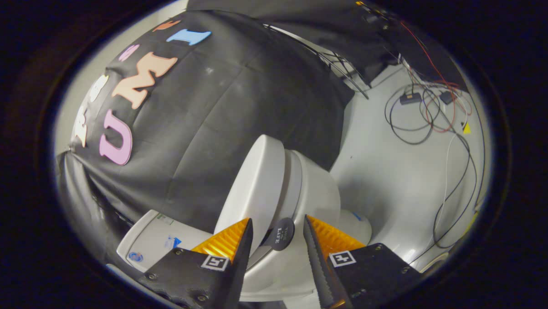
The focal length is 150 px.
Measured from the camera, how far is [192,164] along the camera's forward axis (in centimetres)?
62.9

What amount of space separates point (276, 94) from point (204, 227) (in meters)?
0.909

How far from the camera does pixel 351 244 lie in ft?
0.254

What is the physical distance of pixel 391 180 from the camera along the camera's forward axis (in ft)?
1.456

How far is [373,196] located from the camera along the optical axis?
48.3 centimetres

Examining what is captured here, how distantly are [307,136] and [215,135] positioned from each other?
447 mm

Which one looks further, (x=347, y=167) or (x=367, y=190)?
(x=347, y=167)

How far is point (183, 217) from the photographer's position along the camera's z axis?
66.7 centimetres

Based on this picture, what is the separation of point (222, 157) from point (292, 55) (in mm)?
705

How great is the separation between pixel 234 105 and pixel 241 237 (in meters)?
0.622

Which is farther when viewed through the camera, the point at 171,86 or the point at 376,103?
the point at 376,103

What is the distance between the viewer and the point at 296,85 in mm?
667

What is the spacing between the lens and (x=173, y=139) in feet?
1.918

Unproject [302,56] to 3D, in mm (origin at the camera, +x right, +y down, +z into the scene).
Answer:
(156, -635, 658)

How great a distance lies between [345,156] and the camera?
779 mm

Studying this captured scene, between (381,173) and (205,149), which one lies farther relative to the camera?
(205,149)

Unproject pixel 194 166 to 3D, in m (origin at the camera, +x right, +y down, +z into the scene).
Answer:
(-0.377, 0.062, 0.633)
